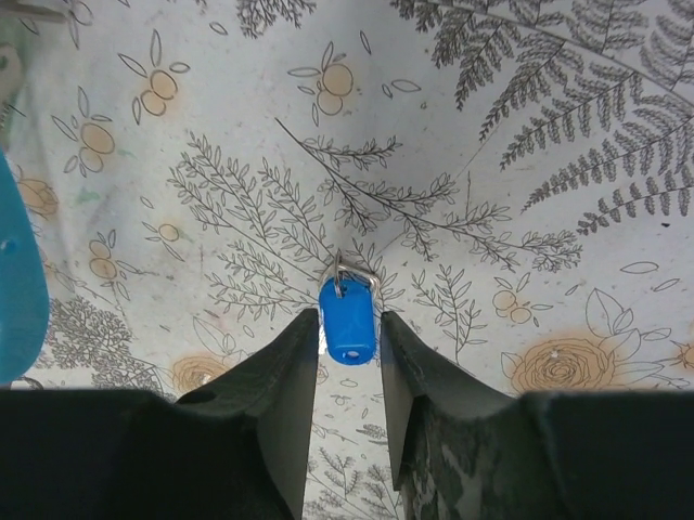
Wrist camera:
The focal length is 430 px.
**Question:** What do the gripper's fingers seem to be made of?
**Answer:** They seem to be made of a dark, matte plastic or rubber.

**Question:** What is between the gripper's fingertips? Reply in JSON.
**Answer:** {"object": "blue key tag with a metal ring"}

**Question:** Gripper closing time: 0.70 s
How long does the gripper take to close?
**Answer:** 0.70 s

**Question:** Need the farther of the tag at [348, 325] and pixel [580, 76] from the camera.
**Answer:** Of the two, the tag at [348, 325] and pixel [580, 76], the farther is the tag at [348, 325].

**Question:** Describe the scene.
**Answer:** A dark two-fingered gripper is positioned over a small blue tag with a metal ring. The tag lies on a pale surface printed with ferns, leafy sprigs and orange-tinted flowers. Part of a turquoise object shows at the left edge.

